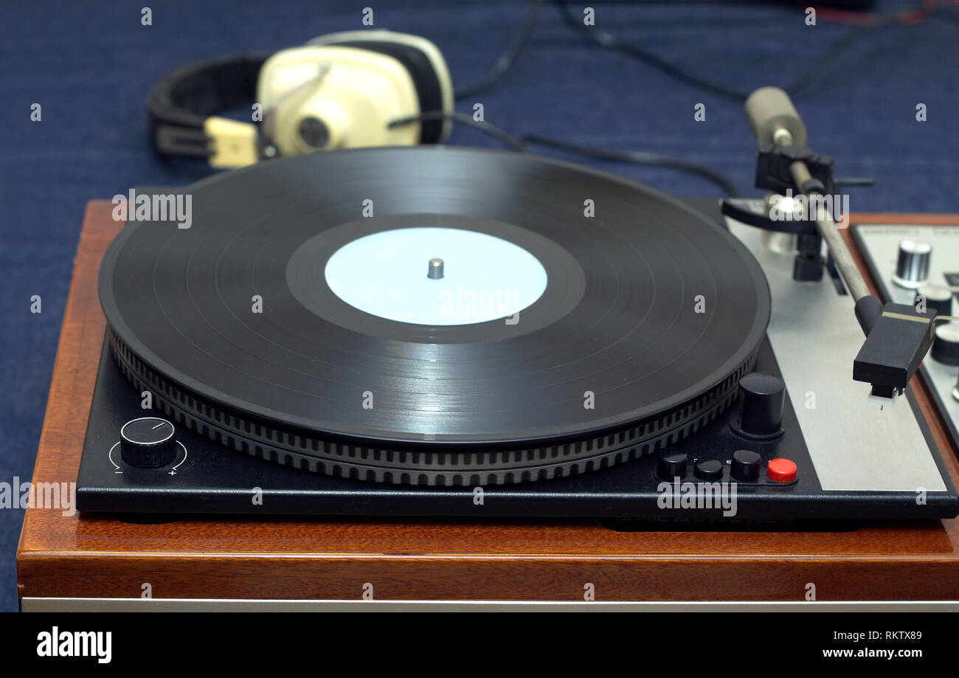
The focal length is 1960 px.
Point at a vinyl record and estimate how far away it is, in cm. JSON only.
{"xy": [449, 349], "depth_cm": 82.6}
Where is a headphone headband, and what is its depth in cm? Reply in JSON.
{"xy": [200, 101], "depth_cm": 128.2}
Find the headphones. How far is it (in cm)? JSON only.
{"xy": [305, 99], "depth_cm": 112.3}
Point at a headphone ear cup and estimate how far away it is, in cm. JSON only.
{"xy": [414, 66], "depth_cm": 117.0}
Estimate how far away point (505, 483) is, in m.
0.794
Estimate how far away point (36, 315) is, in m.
1.109
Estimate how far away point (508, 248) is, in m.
0.910
